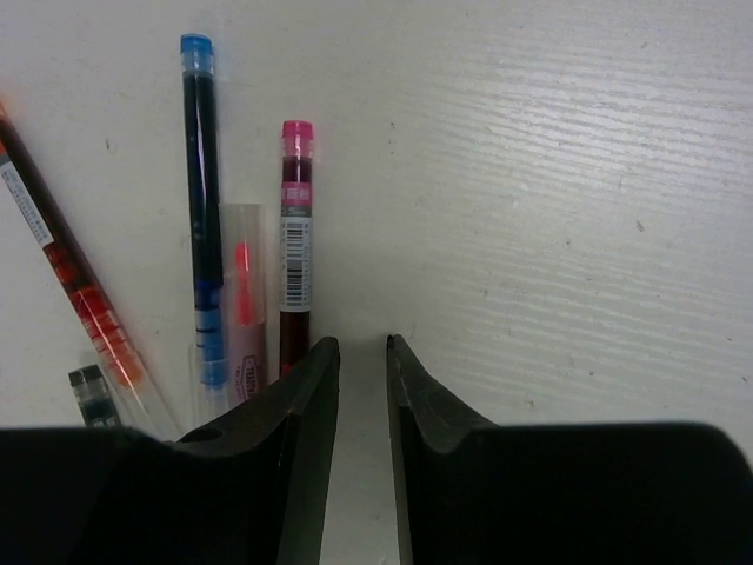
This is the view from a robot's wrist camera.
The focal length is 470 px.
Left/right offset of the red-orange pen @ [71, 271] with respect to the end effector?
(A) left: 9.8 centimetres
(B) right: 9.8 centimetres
A
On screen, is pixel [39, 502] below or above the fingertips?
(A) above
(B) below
B
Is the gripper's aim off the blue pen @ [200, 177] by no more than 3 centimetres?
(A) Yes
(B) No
B
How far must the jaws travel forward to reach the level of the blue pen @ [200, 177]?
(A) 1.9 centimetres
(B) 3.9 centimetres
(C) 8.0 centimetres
B
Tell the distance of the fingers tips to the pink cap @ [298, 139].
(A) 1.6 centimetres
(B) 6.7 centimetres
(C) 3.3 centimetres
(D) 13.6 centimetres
B
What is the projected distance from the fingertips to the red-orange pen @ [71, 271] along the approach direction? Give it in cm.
2.2 centimetres.
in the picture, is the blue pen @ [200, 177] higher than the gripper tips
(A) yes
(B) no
A
